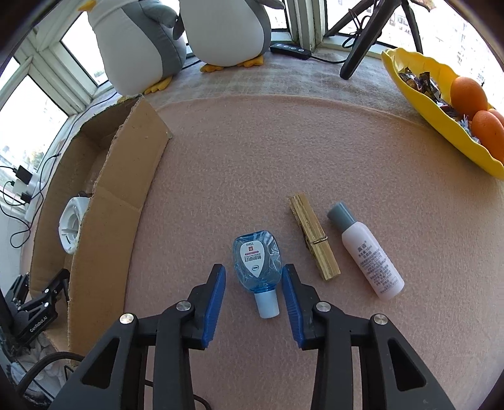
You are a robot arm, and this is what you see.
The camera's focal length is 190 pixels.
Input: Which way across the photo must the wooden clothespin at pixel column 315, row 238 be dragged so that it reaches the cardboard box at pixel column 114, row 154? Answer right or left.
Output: Left.
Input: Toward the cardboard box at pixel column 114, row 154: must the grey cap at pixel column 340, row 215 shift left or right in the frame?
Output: Left.
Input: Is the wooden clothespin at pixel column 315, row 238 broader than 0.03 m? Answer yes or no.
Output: No.
